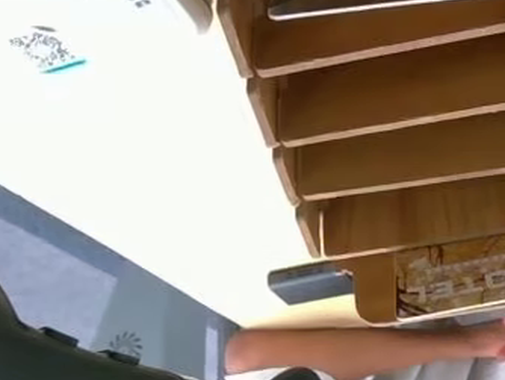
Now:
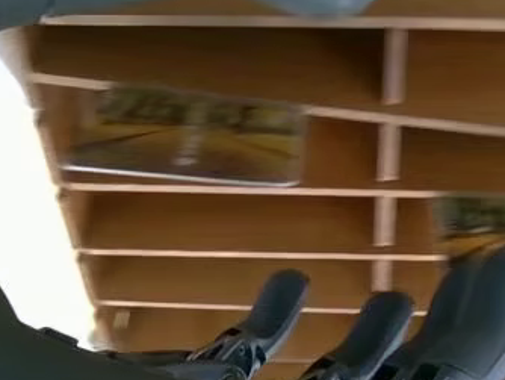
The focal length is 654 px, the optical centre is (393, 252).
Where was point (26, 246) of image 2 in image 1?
[203, 188]
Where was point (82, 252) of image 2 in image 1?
[277, 146]
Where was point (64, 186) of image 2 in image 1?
[252, 77]
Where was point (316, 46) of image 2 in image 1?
out of view
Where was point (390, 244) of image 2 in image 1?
out of view
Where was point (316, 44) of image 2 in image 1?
out of view
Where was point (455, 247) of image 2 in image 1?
out of view
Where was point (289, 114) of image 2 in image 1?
out of view
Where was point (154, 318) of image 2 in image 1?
[353, 210]
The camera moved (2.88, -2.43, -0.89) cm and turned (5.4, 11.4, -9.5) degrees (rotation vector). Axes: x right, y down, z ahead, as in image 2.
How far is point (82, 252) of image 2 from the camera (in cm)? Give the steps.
Match in image 1: (277, 146)
Lens distortion: small
Without the rotation = (277, 146) rotated by (-5.4, -11.4, 9.5) degrees = (154, 175)
Parallax in y = 175 - 252 = -77 px
Pixels from centre = 175 - 252 = -77 px
Depth = (focal length * move down - pixels from centre * move ahead) / parallax = (654 * (-2.43) - (-77) * (-0.89)) / (-77) = (-1589.22 - 68.53) / (-77) = -1657.75 / (-77) = 21.5 cm
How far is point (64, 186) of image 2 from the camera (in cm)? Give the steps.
Match in image 1: (252, 77)
Lens distortion: small
Without the rotation = (252, 77) rotated by (-5.4, -11.4, 9.5) degrees = (141, 101)
Parallax in y = 101 - 186 = -85 px
Pixels from centre = 101 - 252 = -151 px
Depth = (focal length * move down - pixels from centre * move ahead) / parallax = (654 * (-2.43) - (-151) * (-0.89)) / (-85) = (-1589.22 - 134.39) / (-85) = -1723.61 / (-85) = 20.3 cm
